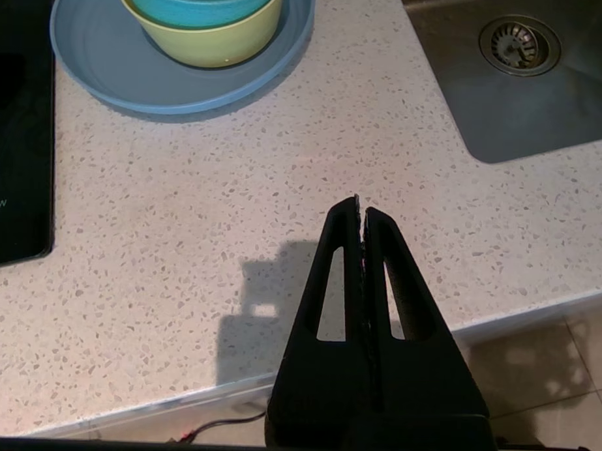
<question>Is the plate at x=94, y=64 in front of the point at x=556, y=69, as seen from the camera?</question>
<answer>yes</answer>
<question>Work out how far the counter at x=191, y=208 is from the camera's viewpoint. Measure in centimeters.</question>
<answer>About 28.7 cm from the camera.</answer>
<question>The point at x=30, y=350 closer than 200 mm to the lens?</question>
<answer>no</answer>
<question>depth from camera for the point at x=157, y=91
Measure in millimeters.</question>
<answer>I'd estimate 319 mm.</answer>
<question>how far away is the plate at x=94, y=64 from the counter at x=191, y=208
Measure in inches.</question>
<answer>Just about 5.5 in.</answer>
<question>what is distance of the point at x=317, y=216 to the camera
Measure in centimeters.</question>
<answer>Looks like 28.0 cm.</answer>
